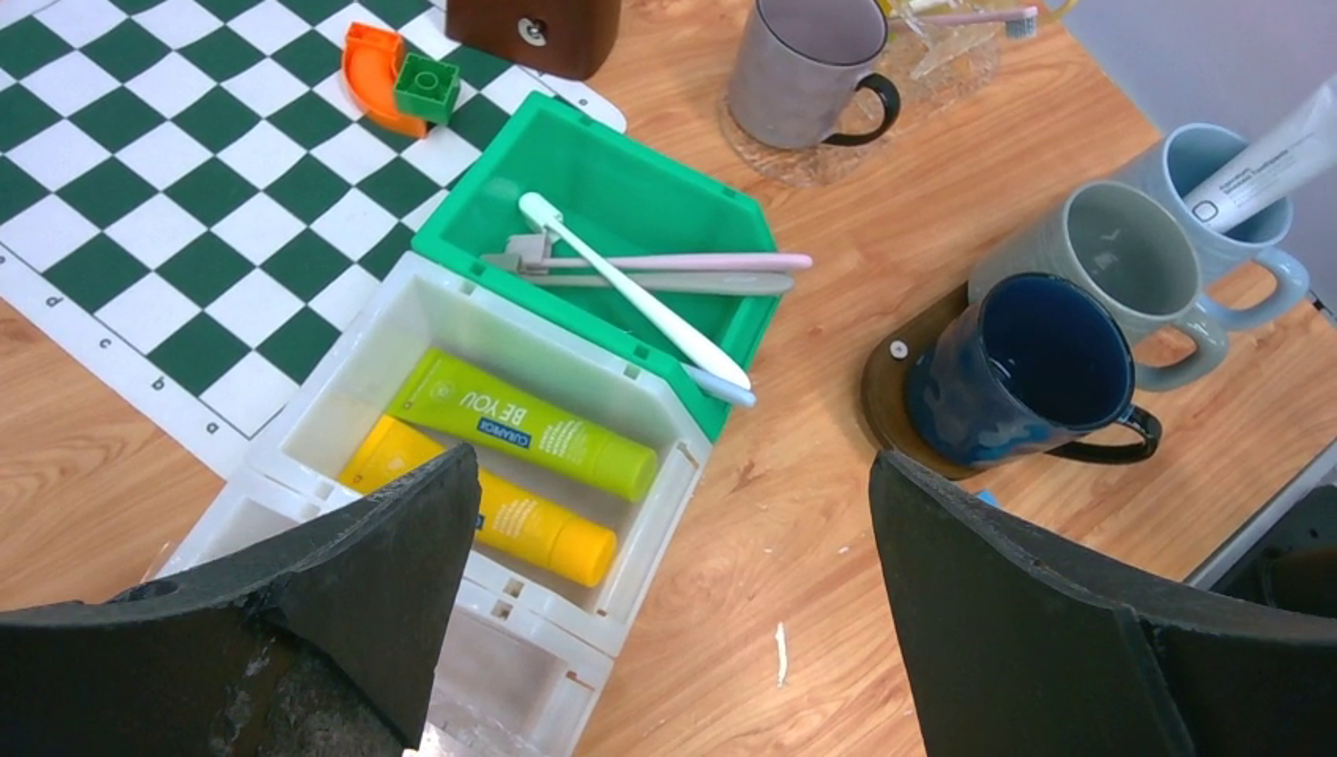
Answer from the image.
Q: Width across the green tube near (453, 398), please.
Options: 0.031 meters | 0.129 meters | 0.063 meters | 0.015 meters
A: 0.031 meters
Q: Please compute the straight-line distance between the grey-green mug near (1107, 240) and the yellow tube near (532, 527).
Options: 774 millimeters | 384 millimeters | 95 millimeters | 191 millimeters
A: 384 millimeters
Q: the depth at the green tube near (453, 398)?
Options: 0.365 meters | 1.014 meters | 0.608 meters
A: 0.365 meters
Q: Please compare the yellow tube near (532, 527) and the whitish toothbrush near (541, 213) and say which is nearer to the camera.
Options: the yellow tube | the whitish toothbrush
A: the yellow tube
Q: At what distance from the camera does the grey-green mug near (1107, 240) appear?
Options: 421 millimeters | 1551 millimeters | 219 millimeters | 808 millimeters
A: 421 millimeters
